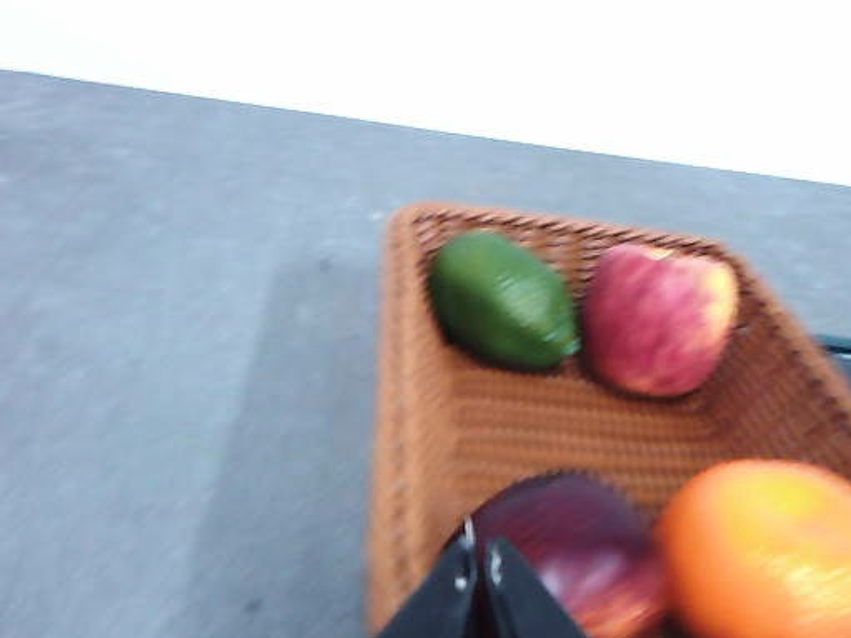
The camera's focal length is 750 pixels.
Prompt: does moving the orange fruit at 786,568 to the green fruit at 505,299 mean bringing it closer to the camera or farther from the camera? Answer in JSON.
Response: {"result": "farther"}

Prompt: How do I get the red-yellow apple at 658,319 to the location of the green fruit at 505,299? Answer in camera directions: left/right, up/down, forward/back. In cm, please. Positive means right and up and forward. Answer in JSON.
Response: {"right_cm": -6.8, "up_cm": 1.0, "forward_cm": 1.3}

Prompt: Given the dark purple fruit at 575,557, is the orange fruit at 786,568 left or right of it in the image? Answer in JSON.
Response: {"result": "right"}

